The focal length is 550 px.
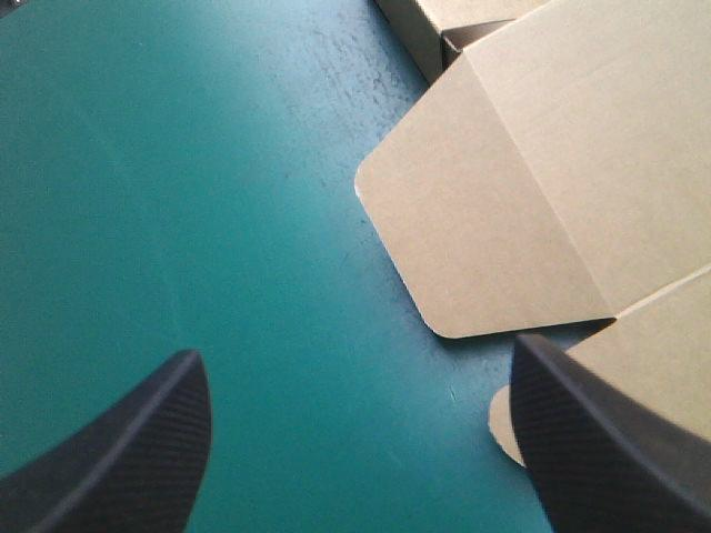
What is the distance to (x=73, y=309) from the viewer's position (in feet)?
1.502

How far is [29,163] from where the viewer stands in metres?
0.527

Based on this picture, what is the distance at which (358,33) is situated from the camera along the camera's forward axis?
1.568 feet

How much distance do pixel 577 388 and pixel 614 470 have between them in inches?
0.67

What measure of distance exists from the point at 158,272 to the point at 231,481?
0.567 feet

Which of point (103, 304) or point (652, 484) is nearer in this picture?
point (652, 484)

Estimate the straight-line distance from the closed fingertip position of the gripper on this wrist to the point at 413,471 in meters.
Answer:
0.258

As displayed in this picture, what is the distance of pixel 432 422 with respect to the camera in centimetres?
35.4

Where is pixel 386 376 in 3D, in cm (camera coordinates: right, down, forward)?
(2.3, 9.3, 37.2)

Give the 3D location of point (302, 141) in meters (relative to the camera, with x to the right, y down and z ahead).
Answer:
(-0.040, -0.081, 0.455)

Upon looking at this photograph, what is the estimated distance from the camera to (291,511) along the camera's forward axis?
1.177 feet

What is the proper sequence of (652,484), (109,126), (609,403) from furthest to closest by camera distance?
1. (109,126)
2. (609,403)
3. (652,484)

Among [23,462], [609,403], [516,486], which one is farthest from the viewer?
[23,462]

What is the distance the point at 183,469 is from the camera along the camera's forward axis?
104mm

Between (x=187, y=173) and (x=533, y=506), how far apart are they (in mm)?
360

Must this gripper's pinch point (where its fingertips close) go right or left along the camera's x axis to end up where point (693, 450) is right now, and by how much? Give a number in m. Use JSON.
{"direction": "right", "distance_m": 0.043}

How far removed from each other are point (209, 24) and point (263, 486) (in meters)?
0.410

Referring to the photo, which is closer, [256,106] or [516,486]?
[516,486]

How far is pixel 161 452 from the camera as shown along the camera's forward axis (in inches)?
3.71

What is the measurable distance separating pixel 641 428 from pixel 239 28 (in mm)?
512

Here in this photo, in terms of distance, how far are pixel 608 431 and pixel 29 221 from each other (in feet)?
1.765

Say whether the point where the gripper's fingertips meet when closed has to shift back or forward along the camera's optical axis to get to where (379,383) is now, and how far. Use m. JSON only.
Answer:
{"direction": "forward", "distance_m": 0.251}

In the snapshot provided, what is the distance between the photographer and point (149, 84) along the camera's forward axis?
1.709ft

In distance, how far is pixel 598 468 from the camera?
0.082 m

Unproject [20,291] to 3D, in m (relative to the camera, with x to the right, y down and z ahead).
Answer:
(-0.285, 0.045, 0.479)

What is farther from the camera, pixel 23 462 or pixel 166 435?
pixel 23 462

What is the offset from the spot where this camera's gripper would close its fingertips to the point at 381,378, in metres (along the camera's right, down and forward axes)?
(0.019, 0.063, 0.252)
